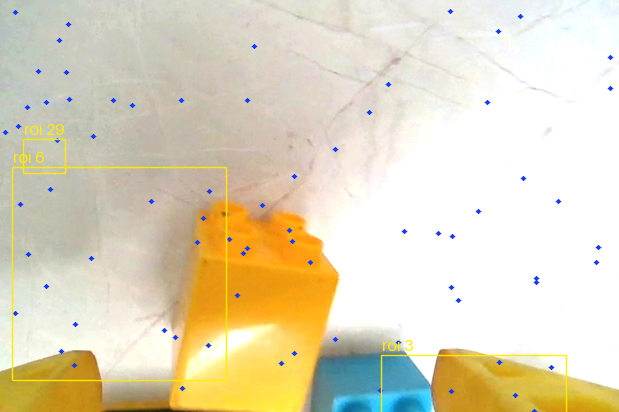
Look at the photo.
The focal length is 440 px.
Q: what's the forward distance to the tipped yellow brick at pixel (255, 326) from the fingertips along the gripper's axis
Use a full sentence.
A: Along where the gripper points, the separation between its tips and the tipped yellow brick at pixel (255, 326) is 0.3 inches.
